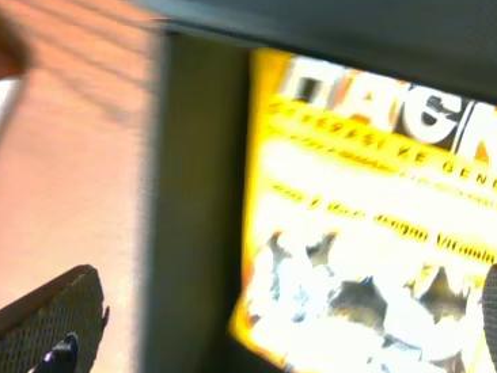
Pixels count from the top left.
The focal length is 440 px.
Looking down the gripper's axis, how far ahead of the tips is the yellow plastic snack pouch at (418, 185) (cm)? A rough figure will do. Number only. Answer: 4
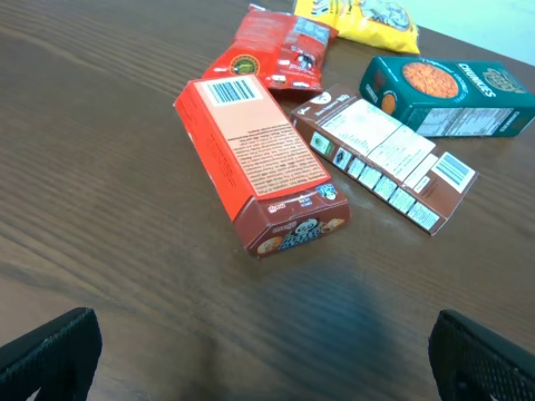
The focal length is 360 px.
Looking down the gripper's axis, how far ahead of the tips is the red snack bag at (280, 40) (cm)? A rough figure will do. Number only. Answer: 32
